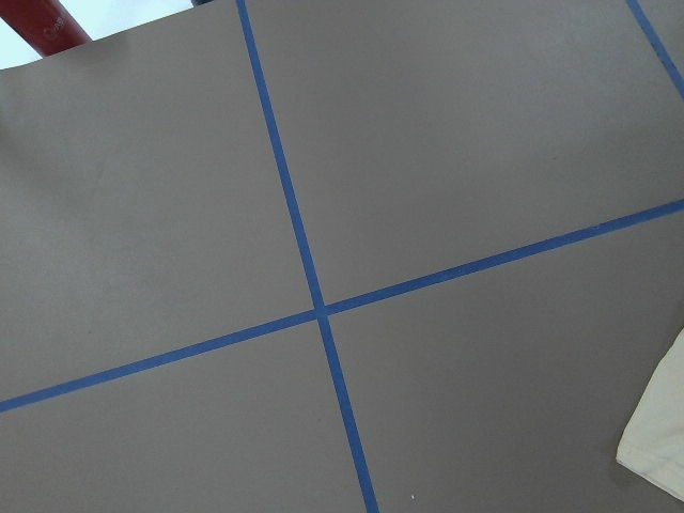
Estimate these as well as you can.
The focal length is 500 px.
Between point (267, 494) and point (374, 189), the object deeper in the scene is point (374, 189).
Point (436, 155) sits 0.50 m from the camera.
Of point (424, 412) and point (119, 271), the one farther from the camera is point (119, 271).
In camera coordinates, point (651, 394) has a depth of 0.41 m.
The camera is separated from point (232, 207) by 0.51 m.
The vector from point (436, 155) to point (119, 271) has a length of 0.34 m.
